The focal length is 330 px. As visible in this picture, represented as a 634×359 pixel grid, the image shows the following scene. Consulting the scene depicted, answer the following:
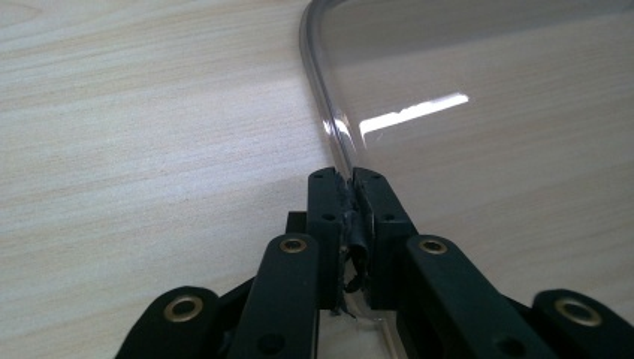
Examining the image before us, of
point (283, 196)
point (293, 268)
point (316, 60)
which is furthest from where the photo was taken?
point (316, 60)

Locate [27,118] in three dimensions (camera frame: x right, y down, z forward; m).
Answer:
(-0.110, -0.023, 0.122)

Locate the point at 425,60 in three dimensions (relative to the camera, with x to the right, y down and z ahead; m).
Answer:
(0.049, -0.054, 0.147)

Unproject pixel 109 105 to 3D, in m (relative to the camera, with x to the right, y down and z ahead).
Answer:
(-0.081, -0.029, 0.127)

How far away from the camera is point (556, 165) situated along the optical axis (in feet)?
0.439

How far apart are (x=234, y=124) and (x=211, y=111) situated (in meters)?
0.011

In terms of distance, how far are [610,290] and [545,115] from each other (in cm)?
7.3

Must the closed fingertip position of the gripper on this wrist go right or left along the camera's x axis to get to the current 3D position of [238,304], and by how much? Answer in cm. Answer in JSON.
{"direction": "left", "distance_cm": 2.5}

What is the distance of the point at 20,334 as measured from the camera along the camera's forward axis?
0.100 meters

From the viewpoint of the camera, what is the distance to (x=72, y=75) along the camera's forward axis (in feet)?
0.425

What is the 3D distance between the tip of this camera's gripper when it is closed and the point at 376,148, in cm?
3.0

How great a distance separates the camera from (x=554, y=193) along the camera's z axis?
5.11 inches

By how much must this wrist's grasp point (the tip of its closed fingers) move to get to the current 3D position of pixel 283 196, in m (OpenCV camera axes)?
(-0.022, -0.001, 0.007)

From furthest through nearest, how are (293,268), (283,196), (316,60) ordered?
(316,60) → (283,196) → (293,268)

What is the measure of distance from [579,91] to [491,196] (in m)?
0.070

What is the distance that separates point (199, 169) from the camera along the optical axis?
12.1cm

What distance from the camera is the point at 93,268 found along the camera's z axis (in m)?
0.108

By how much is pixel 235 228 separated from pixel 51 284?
61 mm

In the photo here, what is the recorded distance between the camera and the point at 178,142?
124 mm

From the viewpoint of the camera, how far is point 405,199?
0.410 ft

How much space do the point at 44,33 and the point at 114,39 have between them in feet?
0.093

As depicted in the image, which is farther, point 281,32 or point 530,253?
point 281,32

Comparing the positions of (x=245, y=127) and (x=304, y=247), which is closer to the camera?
(x=304, y=247)

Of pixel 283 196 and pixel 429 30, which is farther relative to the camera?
pixel 429 30

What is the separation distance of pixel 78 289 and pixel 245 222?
0.189ft

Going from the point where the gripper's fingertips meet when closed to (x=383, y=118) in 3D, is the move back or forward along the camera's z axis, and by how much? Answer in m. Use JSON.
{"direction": "forward", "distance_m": 0.022}

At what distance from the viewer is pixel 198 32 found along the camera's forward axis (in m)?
0.142
